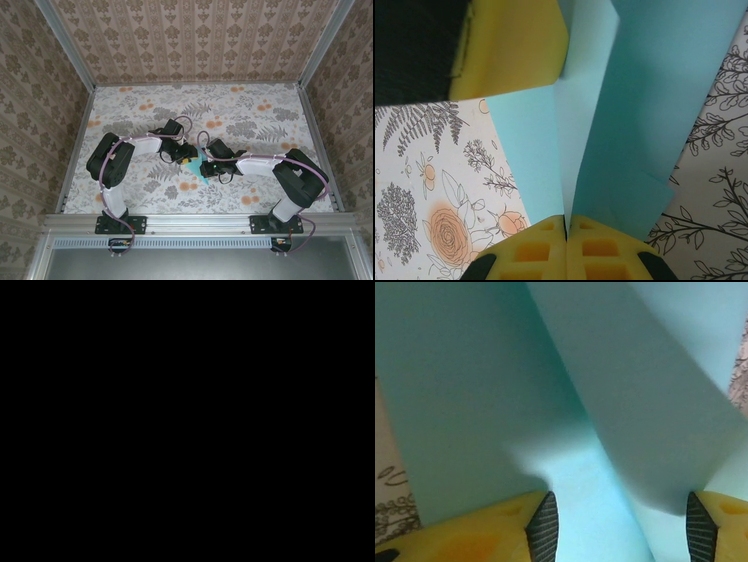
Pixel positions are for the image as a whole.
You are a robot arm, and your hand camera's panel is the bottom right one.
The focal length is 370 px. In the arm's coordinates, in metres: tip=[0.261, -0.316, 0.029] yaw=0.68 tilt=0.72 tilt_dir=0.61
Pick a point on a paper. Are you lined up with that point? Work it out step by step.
Paper: at (547, 316)
Where the gripper would land if lowered vertically: (592, 479)
Offset right in the image ≈ -0.011 m
Offset up in the image ≈ 0.052 m
Image right, in the arm's axes = (cos(yaw), sin(yaw)) = (cos(0.68), sin(0.68)) = (0.778, 0.629)
Image up, in the arm's axes = (-sin(yaw), cos(yaw)) = (-0.629, 0.778)
Move = offset right × image right + offset up × image up = -0.011 × (0.778, 0.629) + 0.052 × (-0.629, 0.778) = (-0.041, 0.034) m
Target = tip + move = (0.261, -0.316) + (-0.041, 0.034) = (0.220, -0.282) m
Length of the move = √((-0.041)² + 0.034²) = 0.053 m
Lined up (within 0.02 m)? 0.053 ≥ 0.02, so no
